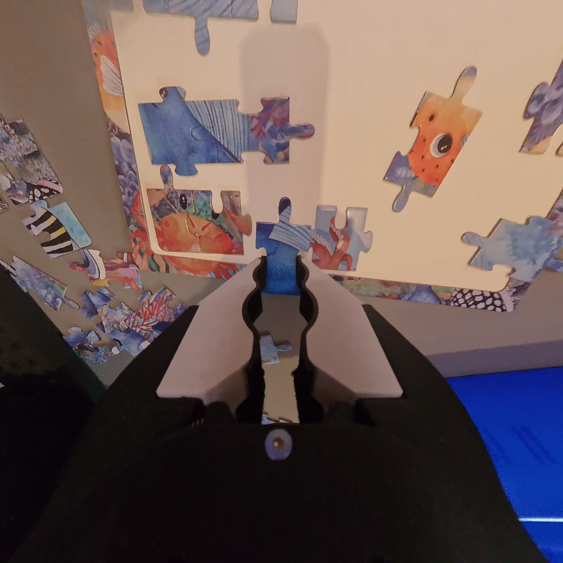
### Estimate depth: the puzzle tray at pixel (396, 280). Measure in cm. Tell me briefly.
I'd say 18.1 cm.

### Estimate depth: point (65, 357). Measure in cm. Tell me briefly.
I'd say 24.2 cm.

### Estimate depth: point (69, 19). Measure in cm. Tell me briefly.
I'd say 13.2 cm.

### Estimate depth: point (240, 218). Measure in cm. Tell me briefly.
I'd say 17.2 cm.

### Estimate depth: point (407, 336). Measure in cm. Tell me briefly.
I'd say 20.3 cm.

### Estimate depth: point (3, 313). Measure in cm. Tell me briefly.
I'd say 21.2 cm.

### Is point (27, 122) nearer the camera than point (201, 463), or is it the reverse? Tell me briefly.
Point (201, 463) is closer.

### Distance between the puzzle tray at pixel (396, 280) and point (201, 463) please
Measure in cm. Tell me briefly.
~17.4 cm

